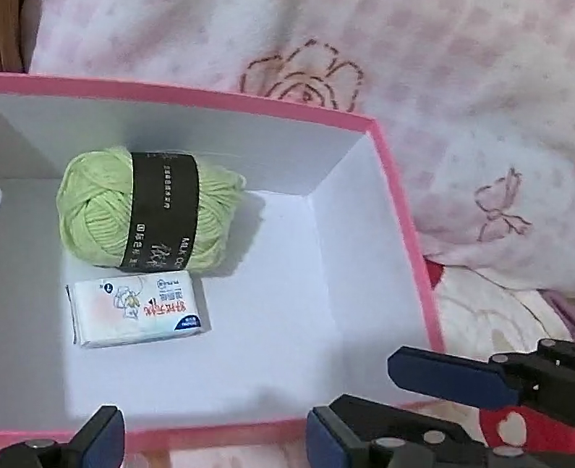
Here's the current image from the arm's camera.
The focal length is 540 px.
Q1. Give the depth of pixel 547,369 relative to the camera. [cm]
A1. 19.9 centimetres, roughly.

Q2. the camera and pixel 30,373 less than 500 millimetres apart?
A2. Yes.

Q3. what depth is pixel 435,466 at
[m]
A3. About 0.093 metres from the camera.

